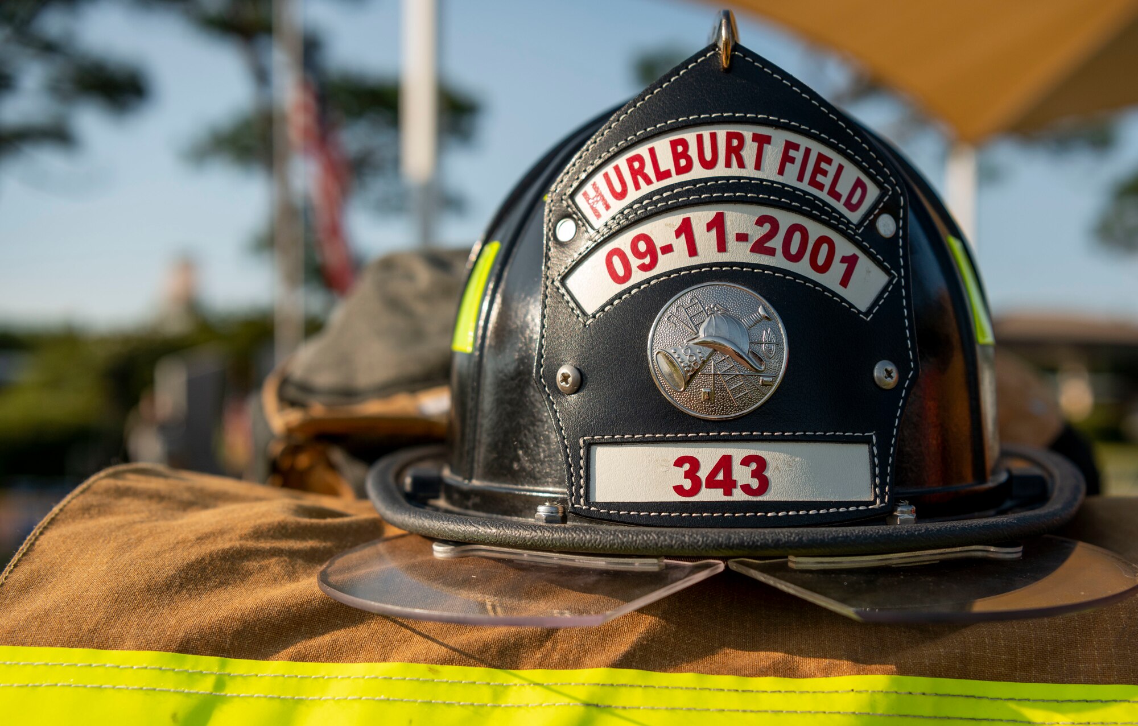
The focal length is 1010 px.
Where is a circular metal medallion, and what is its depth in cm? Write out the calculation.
Position in the image: (717, 350)
Endpoints: (647, 351), (785, 348)
Apparent span = sqrt((785 - 647)**2 + (351 - 348)**2) = 138 px
Physical span ~ 5.4 cm
Depth = focal length * physical span / apparent span = 1010 * 5.4 / 138 = 39.5 cm
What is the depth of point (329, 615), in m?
0.391
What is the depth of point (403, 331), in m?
0.695
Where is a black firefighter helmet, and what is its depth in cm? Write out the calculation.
Position in the image: (721, 347)
Endpoints: (454, 341), (989, 353)
Apparent span = sqrt((989 - 454)**2 + (353 - 341)**2) = 535 px
Physical span ~ 21.6 cm
Depth = focal length * physical span / apparent span = 1010 * 21.6 / 535 = 40.8 cm
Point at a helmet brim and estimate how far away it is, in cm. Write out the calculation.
Position in the image: (423, 514)
Endpoints: (372, 503), (1066, 520)
Apparent span = sqrt((1066 - 372)**2 + (520 - 503)**2) = 694 px
Physical span ~ 26.4 cm
Depth = focal length * physical span / apparent span = 1010 * 26.4 / 694 = 38.4 cm
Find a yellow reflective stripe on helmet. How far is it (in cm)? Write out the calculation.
Position in the image: (472, 299)
Endpoints: (457, 351), (489, 242)
Apparent span = sqrt((489 - 457)**2 + (351 - 242)**2) = 114 px
Physical span ~ 5.3 cm
Depth = focal length * physical span / apparent span = 1010 * 5.3 / 114 = 47.0 cm
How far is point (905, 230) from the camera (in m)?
0.418
